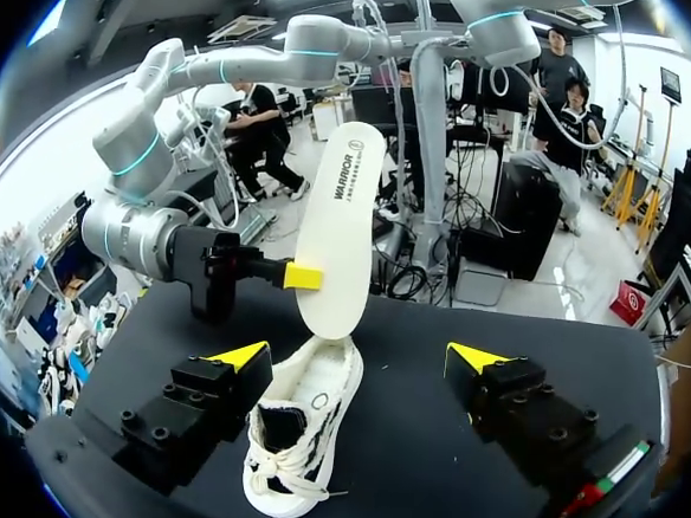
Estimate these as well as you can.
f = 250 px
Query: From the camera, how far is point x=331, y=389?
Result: Close to 29.2 centimeters.
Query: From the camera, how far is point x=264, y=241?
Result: Close to 194.1 centimeters.
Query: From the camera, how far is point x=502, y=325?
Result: Close to 31.8 centimeters.
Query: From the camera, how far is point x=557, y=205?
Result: Close to 86.8 centimeters.
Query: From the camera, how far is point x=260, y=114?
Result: Close to 191.7 centimeters.
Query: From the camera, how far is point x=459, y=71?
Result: Close to 66.5 centimeters.
